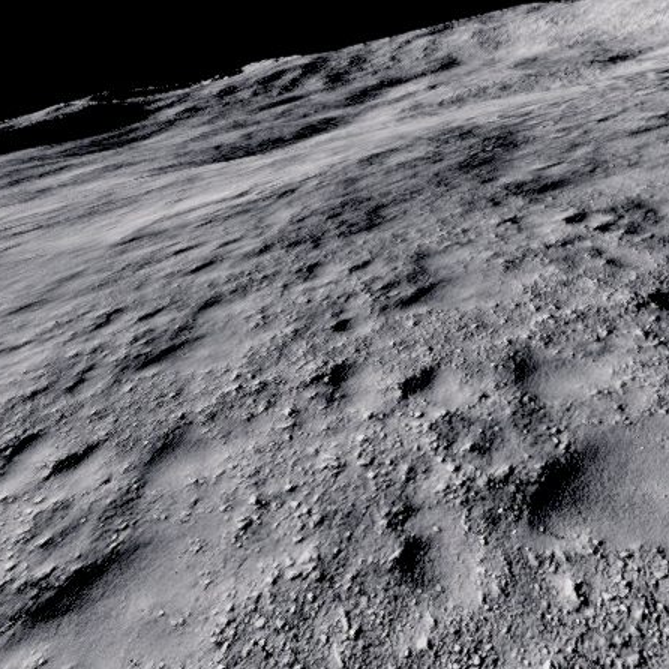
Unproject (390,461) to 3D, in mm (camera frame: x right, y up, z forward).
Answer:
(525, -1199, 4495)

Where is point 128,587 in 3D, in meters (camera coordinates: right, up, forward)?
(-1.69, -2.06, 3.77)

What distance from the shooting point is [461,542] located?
3614mm

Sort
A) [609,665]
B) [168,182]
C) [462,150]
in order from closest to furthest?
[609,665], [462,150], [168,182]

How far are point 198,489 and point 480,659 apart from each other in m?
2.87

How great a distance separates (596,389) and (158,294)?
27.3ft

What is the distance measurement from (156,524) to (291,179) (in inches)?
664

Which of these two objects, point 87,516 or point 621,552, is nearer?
point 621,552

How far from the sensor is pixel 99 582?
3.86 metres

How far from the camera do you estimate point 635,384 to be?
4.83m

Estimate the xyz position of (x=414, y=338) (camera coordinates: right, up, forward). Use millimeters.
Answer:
(1060, -57, 6433)

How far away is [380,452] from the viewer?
15.2ft

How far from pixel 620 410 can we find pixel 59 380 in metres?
7.56

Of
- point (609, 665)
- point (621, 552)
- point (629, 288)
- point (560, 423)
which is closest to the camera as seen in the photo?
point (609, 665)

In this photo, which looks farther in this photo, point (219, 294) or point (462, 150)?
point (462, 150)

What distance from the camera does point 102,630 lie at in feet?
11.4

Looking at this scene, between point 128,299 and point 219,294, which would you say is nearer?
point 219,294

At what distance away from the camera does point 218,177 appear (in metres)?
24.4

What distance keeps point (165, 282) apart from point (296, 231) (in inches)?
138

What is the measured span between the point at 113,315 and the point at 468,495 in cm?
800

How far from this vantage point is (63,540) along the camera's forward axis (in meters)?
4.35

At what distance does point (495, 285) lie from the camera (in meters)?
7.35

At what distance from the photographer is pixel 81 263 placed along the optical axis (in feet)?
44.8
